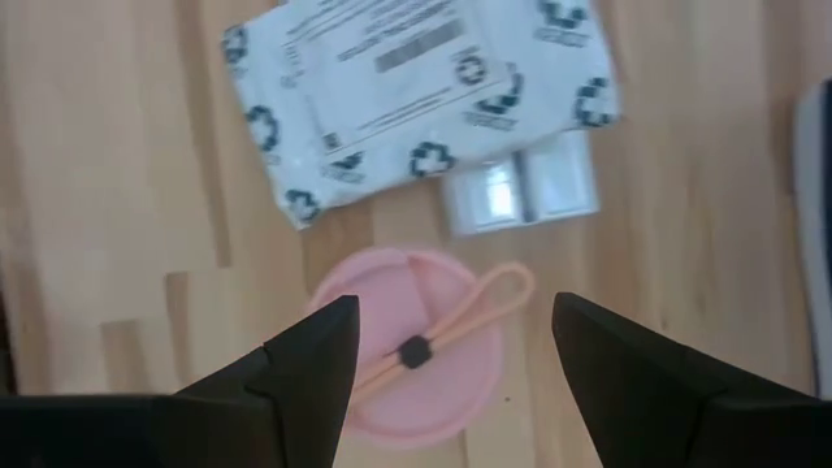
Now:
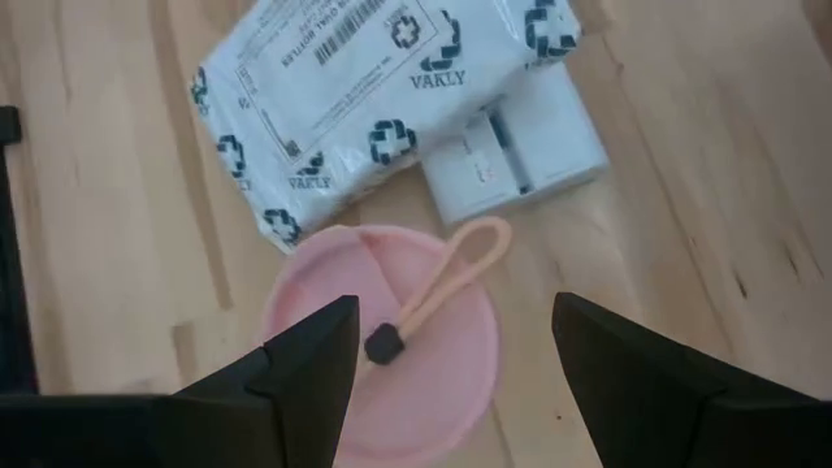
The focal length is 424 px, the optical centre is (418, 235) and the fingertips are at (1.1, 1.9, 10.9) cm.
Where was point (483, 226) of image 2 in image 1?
[511, 271]
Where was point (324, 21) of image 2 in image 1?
[391, 31]
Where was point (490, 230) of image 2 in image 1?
[517, 276]
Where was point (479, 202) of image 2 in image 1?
[489, 223]
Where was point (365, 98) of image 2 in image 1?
[417, 117]
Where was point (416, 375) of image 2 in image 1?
[436, 378]
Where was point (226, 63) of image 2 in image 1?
[274, 34]
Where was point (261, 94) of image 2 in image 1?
[309, 79]
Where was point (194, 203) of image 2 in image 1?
[201, 154]
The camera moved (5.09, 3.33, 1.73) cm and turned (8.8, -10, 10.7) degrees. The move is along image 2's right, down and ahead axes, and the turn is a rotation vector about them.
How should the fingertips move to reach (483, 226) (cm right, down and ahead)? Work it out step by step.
In image 1: (511, 271)
Lens distortion: small
With the camera's turn undone = (511, 271) rotated by (-8.8, 10, -10.7) degrees = (607, 315)
Disparity in x = 607 − 483 = 124 px
Pixels from centre = 607 − 418 = 189 px
Depth = (focal length × move right − pixels from centre × move ahead) / disparity = (424 × 5.09 − 189 × 1.73) / 124 = (2158.16 − 326.97) / 124 = 1831.19 / 124 = 14.8 cm
Right of the camera = (x − centre x) × depth / focal length = (483 − 418) × 14.8 / 424 = 2.3 cm
Down from the camera = (y − centre y) × depth / focal length = (226 − 235) × 14.8 / 424 = -0.3 cm
Offset = (right, down, depth) − fingertips = (2.3, -0.3, 14.8) − (1.1, 1.9, 10.9) = (1.2, -2.2, 3.9) cm
Between the fingers? no
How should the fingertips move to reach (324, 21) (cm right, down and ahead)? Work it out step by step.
In image 1: (391, 31)
Lens distortion: small
With the camera's turn undone = (391, 31) rotated by (-8.8, 10, -10.7) degrees = (435, 108)
Disparity in x = 435 − 324 = 111 px
Pixels from centre = 435 − 418 = 17 px
Depth = (focal length × move right − pixels from centre × move ahead) / disparity = (424 × 5.09 − 17 × 1.73) / 111 = (2158.16 − 29.41) / 111 = 2128.75 / 111 = 19.2 cm
Right of the camera = (x − centre x) × depth / focal length = (324 − 418) × 19.2 / 424 = -4.3 cm
Down from the camera = (y − centre y) × depth / focal length = (21 − 235) × 19.2 / 424 = -9.7 cm
Offset = (right, down, depth) − fingertips = (-4.3, -9.7, 19.2) − (1.1, 1.9, 10.9) = (-5.4, -11.6, 8.3) cm
Between the fingers? no
